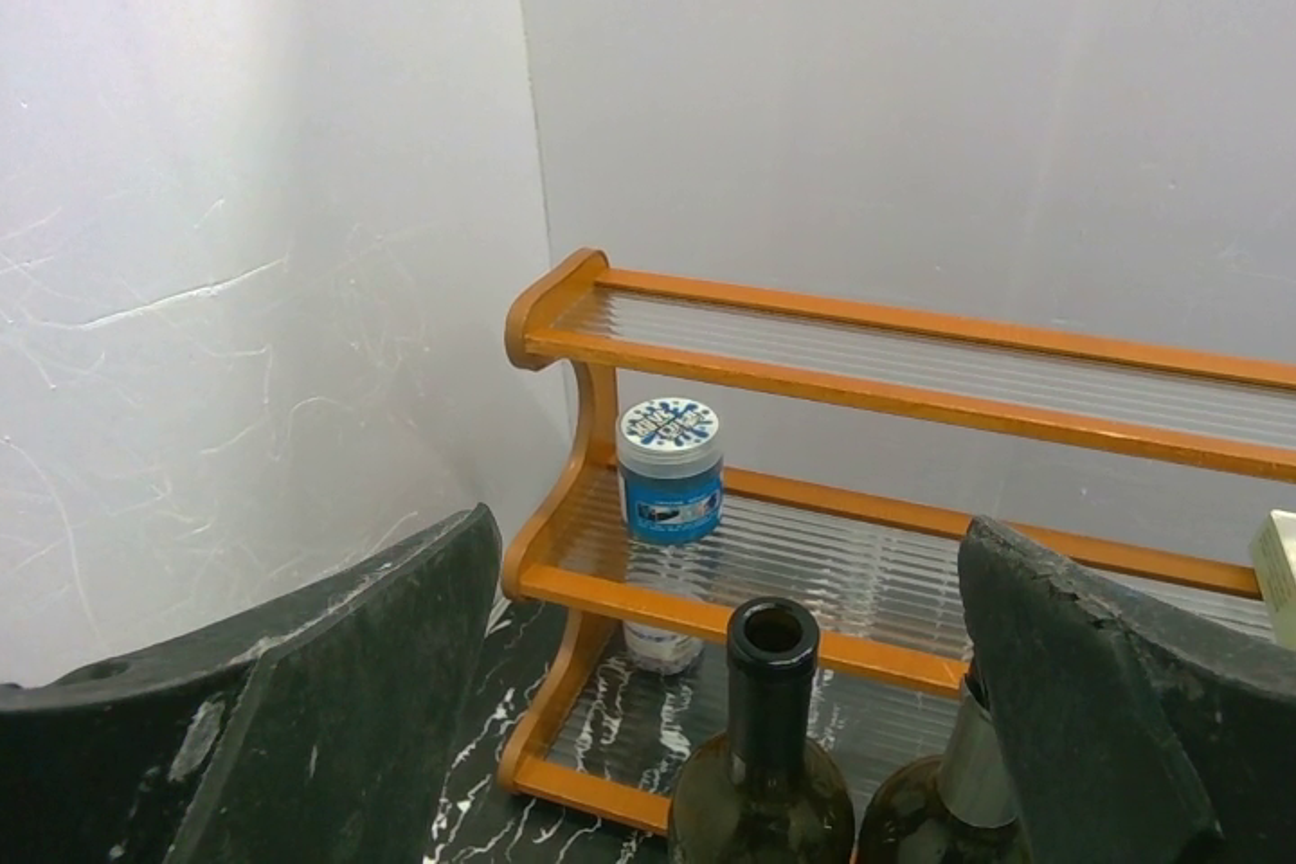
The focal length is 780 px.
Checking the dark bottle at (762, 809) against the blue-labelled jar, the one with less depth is the dark bottle.
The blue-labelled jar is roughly 5.9 cm across.
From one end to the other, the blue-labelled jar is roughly 8.8 cm.
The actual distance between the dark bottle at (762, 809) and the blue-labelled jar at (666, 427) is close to 23.5 cm.
